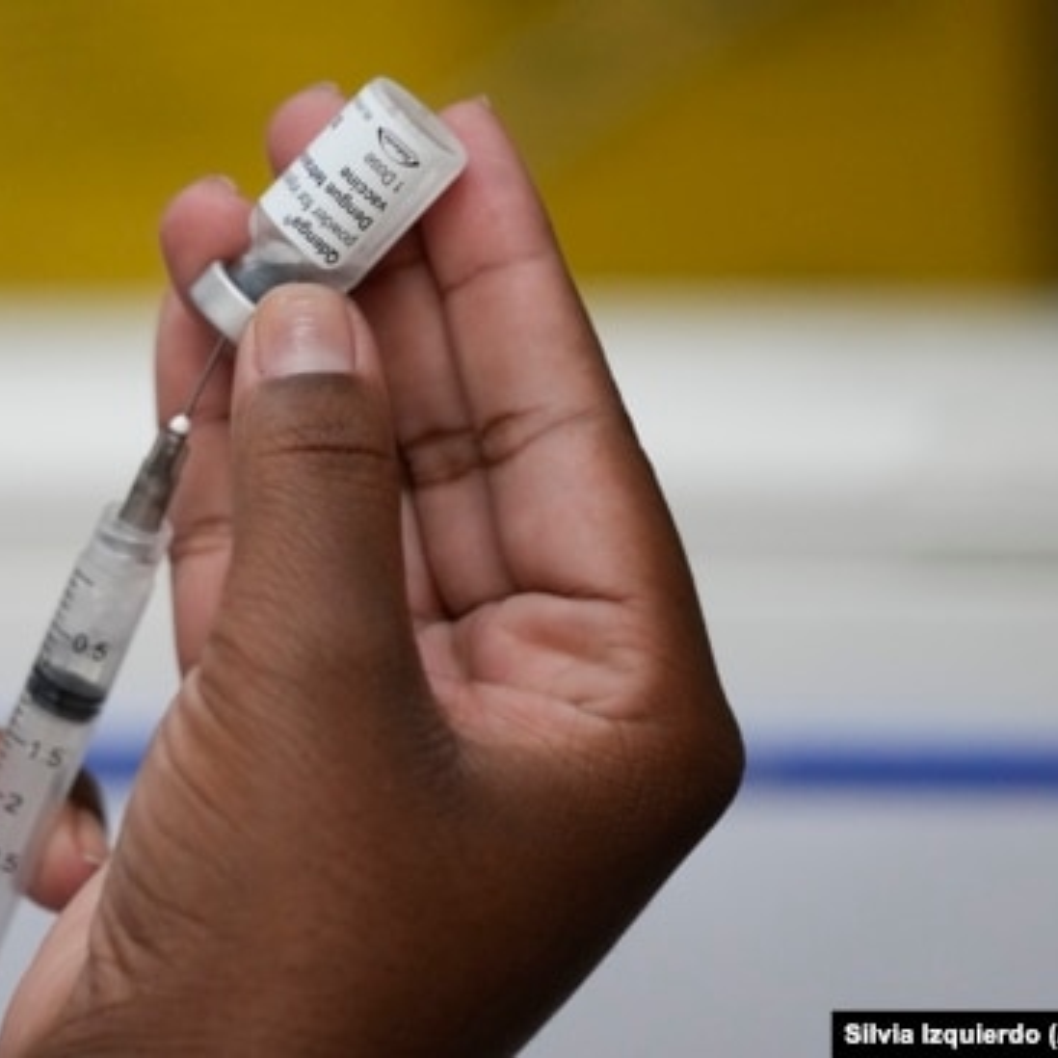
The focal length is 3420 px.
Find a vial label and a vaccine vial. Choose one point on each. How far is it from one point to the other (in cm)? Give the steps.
Vial label: at (348, 186), depth: about 39.8 cm
Vaccine vial: at (336, 203), depth: about 39.9 cm
Offset in the image plane: about 0.2 cm
Depth offset = 39.9 - 39.8 = 0.1 cm
Total distance = sqrt(offset in the image plane^2 + depth offset^2) = sqrt(0.2^2 + 0.1^2) = 0.2 cm
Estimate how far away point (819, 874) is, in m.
0.509
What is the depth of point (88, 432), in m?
0.533
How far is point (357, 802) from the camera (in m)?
0.372
